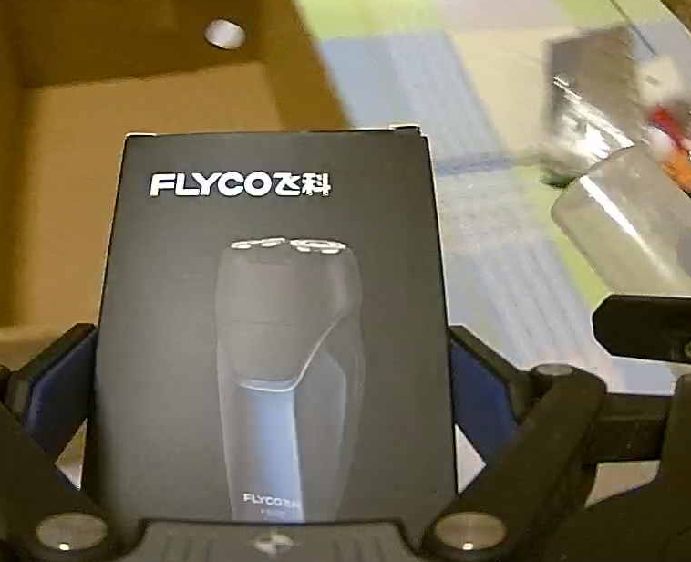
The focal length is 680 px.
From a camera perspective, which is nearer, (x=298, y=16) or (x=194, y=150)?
(x=194, y=150)

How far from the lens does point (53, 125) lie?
479 mm

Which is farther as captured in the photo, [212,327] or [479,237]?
[479,237]

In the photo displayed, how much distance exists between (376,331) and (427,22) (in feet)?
1.762

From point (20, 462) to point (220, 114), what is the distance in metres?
0.460

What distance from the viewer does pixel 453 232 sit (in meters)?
0.467

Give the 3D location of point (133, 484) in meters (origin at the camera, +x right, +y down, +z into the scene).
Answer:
(-0.040, 0.041, 0.126)

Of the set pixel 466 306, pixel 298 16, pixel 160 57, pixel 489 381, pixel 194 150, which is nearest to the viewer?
pixel 489 381

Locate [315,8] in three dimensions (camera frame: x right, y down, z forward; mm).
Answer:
(-25, -256, 608)

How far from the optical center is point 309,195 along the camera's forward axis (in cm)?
15.5

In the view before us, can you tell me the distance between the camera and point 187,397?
0.134 m

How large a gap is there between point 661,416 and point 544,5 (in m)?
0.659

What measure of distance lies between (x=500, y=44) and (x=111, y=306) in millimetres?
549

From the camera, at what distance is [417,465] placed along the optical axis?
0.431ft

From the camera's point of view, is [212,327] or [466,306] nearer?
[212,327]

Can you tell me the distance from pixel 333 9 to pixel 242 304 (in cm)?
53.5

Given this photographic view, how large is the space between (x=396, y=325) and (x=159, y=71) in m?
0.446

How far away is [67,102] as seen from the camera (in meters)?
0.496

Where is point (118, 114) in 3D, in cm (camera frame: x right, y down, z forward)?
(-17.5, -12.6, 49.3)

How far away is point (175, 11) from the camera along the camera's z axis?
47.9cm

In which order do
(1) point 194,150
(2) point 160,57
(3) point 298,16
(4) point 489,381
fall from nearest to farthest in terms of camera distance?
(4) point 489,381, (1) point 194,150, (3) point 298,16, (2) point 160,57

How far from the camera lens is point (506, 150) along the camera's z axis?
0.519 meters

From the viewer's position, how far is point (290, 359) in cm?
13.9
